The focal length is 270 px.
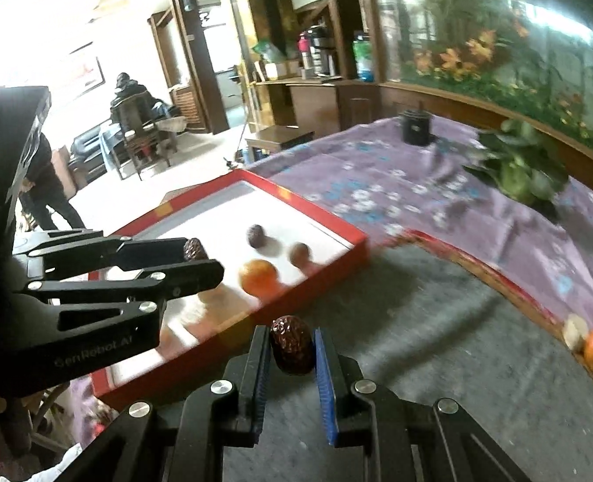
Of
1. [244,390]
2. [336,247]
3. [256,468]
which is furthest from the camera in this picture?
[336,247]

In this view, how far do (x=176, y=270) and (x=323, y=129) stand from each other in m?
1.666

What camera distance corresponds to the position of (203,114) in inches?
135.47

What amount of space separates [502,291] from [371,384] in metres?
0.199

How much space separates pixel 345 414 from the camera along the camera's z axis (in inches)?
2.62

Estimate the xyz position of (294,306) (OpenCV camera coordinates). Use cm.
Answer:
(-0.2, 5.1, 20.8)

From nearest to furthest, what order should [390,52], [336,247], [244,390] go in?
[244,390] < [336,247] < [390,52]

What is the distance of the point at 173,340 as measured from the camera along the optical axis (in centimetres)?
20.1

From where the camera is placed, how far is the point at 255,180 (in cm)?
38.6

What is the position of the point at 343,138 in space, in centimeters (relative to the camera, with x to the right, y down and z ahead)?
(9.2, -20.5, 50.6)

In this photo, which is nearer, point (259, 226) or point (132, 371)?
point (132, 371)

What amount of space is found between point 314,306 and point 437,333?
0.336ft

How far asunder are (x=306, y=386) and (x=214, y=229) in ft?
0.732

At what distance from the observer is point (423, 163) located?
404 millimetres

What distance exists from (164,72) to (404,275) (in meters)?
5.031

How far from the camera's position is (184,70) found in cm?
323.0

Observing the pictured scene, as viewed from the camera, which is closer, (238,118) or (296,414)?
(296,414)

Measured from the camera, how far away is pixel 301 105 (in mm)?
1633

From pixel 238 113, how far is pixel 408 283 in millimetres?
4231

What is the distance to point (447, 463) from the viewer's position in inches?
1.63

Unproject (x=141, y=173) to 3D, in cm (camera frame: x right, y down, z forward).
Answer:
(-192.2, -89.2, 293.8)

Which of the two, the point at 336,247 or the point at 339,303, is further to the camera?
the point at 336,247

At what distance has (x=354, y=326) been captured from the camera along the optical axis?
0.650 feet
